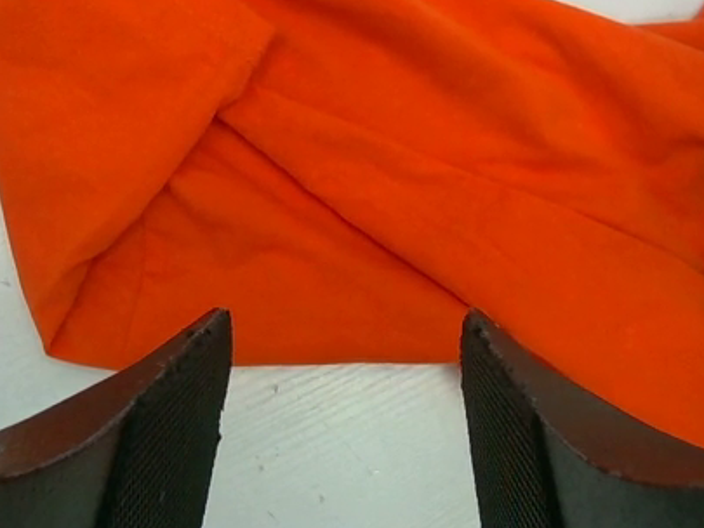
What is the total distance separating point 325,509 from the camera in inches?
12.48

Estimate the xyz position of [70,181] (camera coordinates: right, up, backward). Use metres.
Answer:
(-0.111, 0.033, -0.270)

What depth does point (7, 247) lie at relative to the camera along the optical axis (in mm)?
283

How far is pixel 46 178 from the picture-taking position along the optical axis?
0.270 meters

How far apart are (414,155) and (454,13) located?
2.96 inches

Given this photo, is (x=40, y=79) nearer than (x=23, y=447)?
No

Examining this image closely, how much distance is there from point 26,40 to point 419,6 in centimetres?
16.2

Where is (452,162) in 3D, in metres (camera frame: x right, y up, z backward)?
(0.047, 0.047, -0.312)

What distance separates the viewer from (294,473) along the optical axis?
31.3 cm

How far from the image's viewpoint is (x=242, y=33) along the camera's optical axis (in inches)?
10.83

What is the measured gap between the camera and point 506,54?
1.032 ft

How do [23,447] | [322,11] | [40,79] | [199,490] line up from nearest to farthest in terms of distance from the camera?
[23,447] < [199,490] < [40,79] < [322,11]

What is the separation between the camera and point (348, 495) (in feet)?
1.048

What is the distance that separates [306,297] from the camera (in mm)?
291

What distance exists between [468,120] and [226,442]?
0.183 m

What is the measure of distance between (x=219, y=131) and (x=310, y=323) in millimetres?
90

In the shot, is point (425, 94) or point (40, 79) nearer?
point (40, 79)

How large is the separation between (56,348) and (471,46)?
0.722 ft

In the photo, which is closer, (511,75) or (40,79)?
(40,79)

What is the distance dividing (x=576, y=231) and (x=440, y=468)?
13.1cm

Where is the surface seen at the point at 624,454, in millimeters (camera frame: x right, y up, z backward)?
(30, -21, -75)

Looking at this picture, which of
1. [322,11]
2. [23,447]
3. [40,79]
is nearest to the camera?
[23,447]

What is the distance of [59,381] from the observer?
28.9 cm
